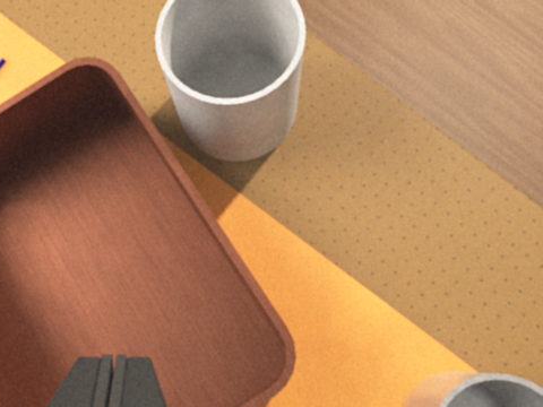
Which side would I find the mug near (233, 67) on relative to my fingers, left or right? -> right
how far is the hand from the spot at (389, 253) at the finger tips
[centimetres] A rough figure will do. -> 34
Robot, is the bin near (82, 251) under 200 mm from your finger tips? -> no
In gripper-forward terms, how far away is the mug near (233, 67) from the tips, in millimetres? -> 367
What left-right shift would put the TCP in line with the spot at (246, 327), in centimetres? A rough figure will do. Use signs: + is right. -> 6
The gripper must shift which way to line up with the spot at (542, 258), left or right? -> right
